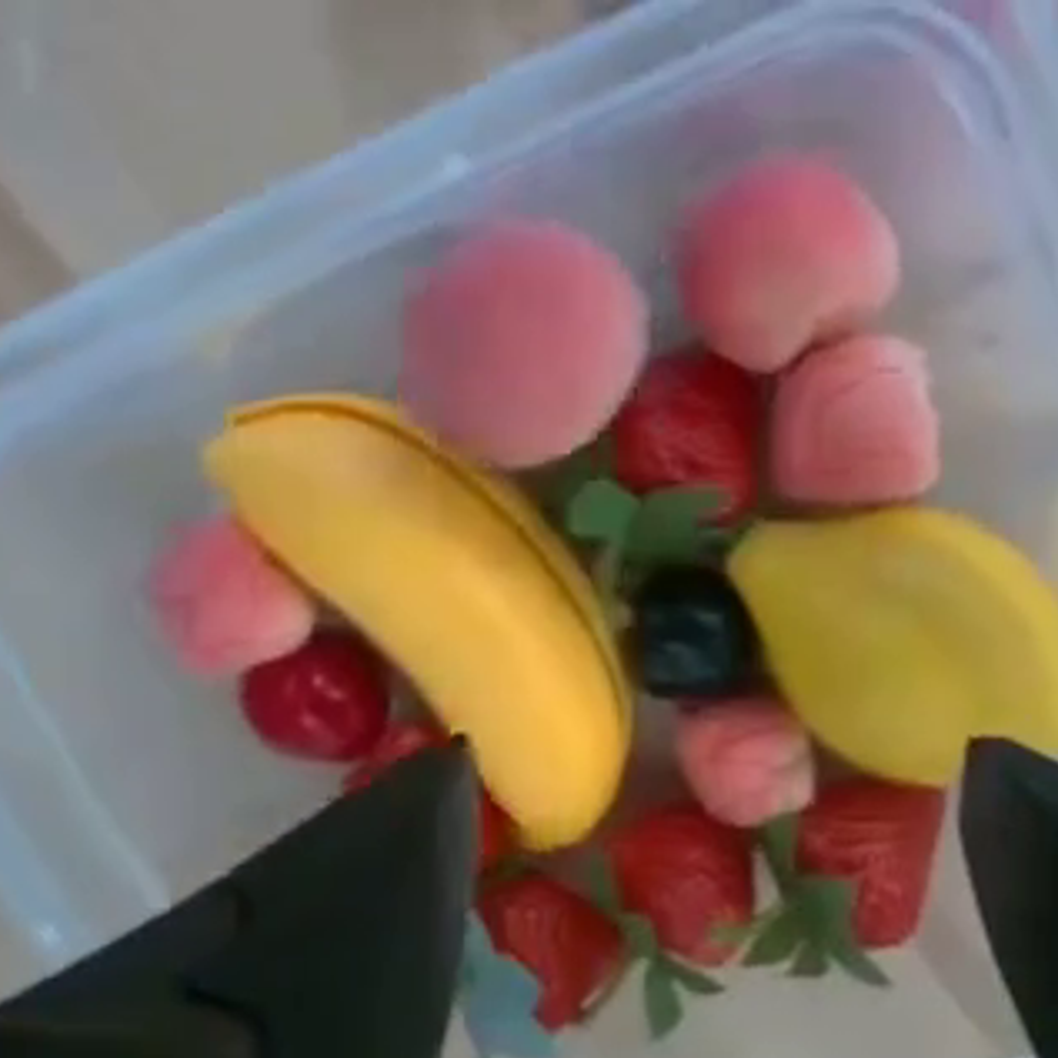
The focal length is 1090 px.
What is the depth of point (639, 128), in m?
0.18
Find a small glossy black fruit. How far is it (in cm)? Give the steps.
Location: (692, 639)
Opposite edges: (625, 634), (755, 634)
Size in pixels = 755 − 625 = 130 px
Actual size ≈ 2.2 cm
Distance from the camera = focal length × actual size / size in pixels = 1090 × 2.2 / 130 = 18.4 cm
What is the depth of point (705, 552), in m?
0.18
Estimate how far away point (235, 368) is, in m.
0.20
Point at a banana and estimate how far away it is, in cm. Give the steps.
Location: (402, 532)
Opposite edges: (282, 397), (618, 777)
Size in pixels = √((618 − 282)² + (777 − 397)²) = 507 px
Actual size ≈ 8.4 cm
Distance from the camera = focal length × actual size / size in pixels = 1090 × 8.4 / 507 = 18.1 cm
